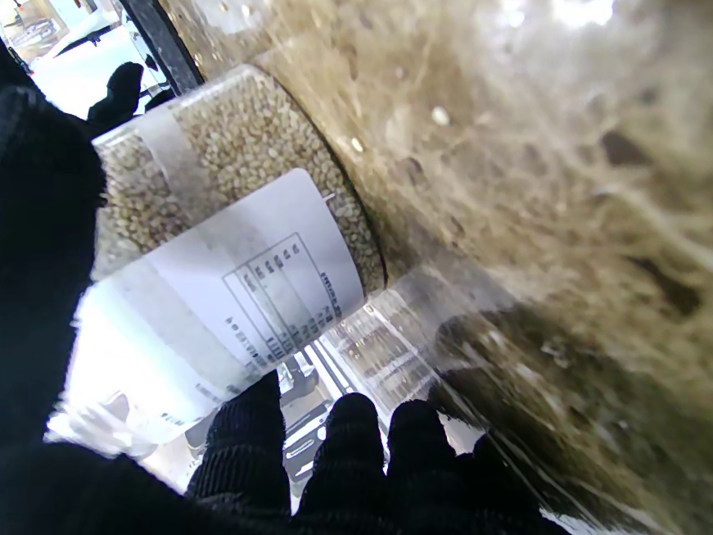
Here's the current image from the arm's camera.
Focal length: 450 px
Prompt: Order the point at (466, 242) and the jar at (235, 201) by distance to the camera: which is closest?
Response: point at (466, 242)

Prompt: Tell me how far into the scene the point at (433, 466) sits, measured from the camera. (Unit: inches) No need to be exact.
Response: 4

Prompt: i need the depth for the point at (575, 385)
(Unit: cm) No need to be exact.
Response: 7

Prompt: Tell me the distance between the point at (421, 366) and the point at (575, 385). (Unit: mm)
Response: 64

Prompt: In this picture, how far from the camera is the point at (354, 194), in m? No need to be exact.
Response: 0.11

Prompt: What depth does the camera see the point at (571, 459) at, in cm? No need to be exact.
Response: 9

